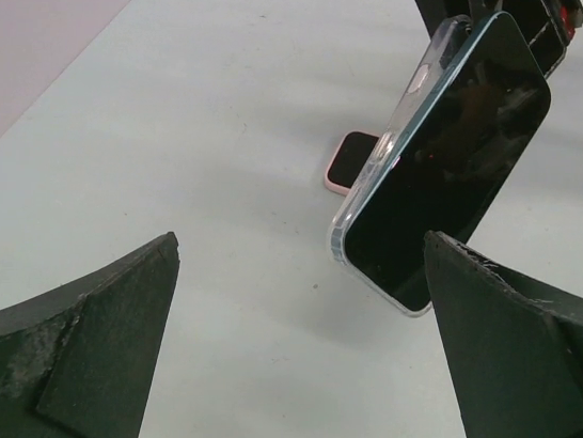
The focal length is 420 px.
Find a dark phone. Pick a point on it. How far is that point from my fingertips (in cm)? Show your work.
Where the fingertips would meet: at (304, 243), depth ≈ 14.9 cm
Dark phone: at (454, 163), depth ≈ 19.5 cm
Ahead = object depth − fingertip depth = 19.5 − 14.9 = 4.6 cm
Right of the fingertips ≈ 6.9 cm
Down from the fingertips ≈ -3.1 cm
Distance = √(ahead² + right² + down²) = √(4.6² + 6.9² + (-3.1)²) = 8.9 cm
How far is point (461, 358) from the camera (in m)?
0.12
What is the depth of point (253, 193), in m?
0.43
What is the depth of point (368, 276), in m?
0.18
